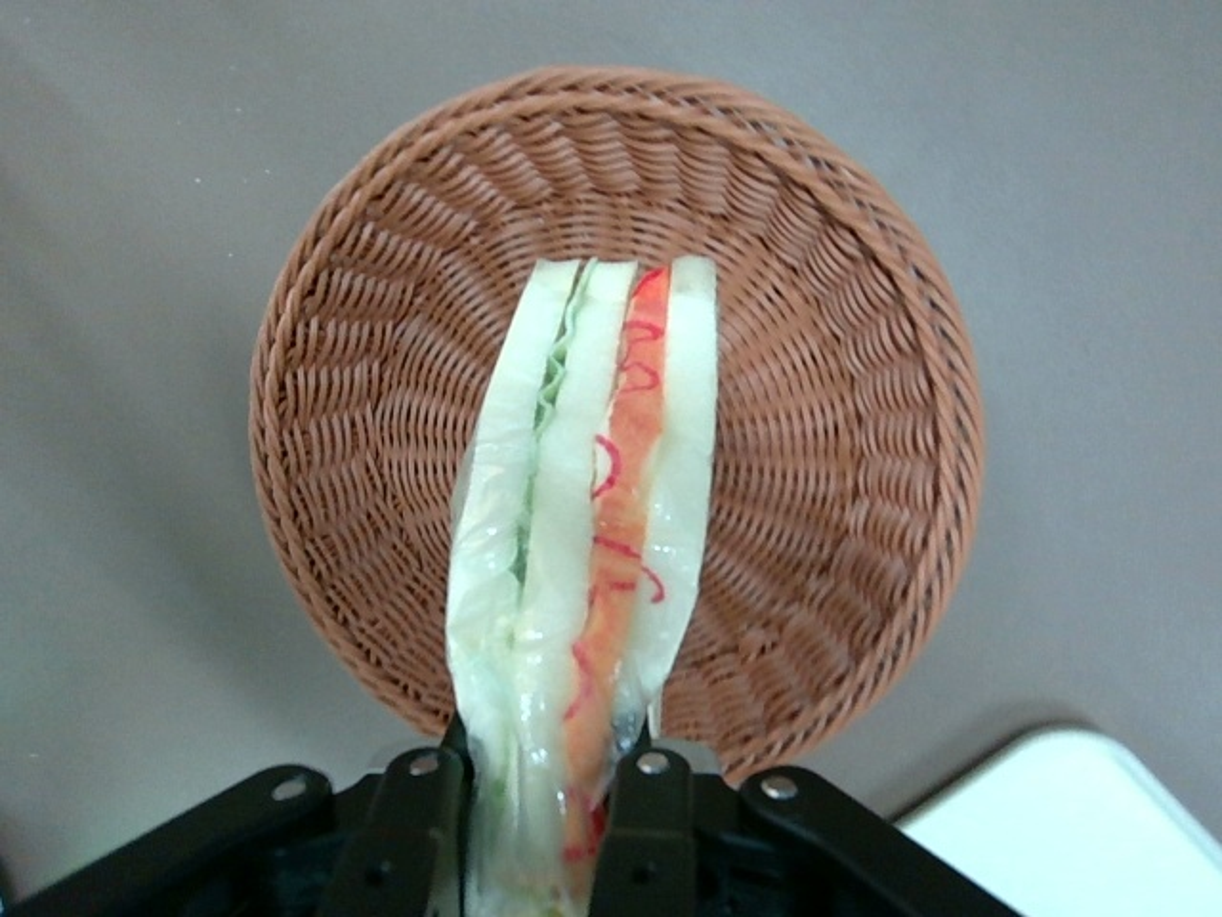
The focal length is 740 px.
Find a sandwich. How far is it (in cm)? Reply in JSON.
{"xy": [583, 554], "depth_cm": 14.5}
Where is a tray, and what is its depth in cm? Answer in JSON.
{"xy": [1070, 824], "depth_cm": 34.9}
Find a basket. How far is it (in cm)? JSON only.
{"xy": [841, 381], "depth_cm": 31.2}
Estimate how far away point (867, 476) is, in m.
0.31
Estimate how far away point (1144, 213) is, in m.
0.29
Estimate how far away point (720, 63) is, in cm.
30.4
